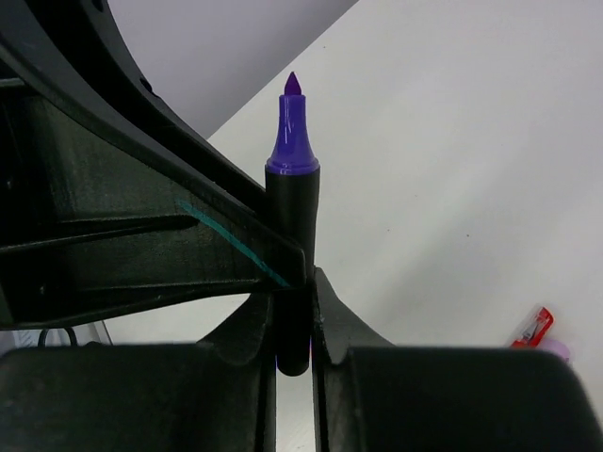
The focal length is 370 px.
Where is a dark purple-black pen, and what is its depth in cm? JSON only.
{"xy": [292, 165], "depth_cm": 10.3}
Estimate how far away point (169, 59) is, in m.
0.537
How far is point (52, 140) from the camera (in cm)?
9.3
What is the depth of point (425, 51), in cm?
49.1
